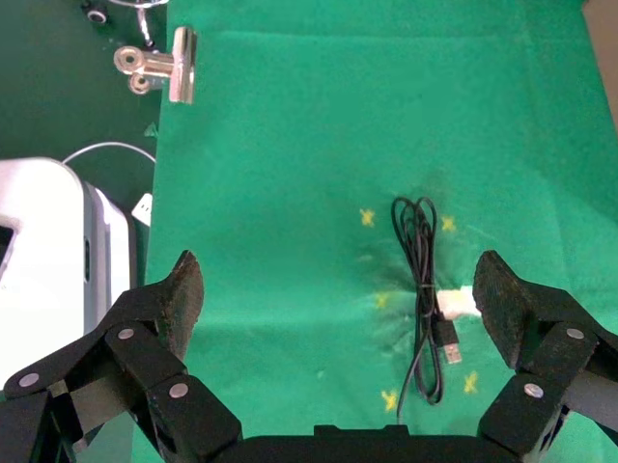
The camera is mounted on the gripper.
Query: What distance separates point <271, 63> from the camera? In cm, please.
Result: 37.8cm.
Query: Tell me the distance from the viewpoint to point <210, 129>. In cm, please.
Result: 35.7cm.
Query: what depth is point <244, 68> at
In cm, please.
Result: 37.5cm.
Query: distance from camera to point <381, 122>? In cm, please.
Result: 36.9cm.
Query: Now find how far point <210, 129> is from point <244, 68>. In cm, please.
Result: 6.7cm.
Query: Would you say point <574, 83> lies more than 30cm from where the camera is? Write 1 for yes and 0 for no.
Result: 1
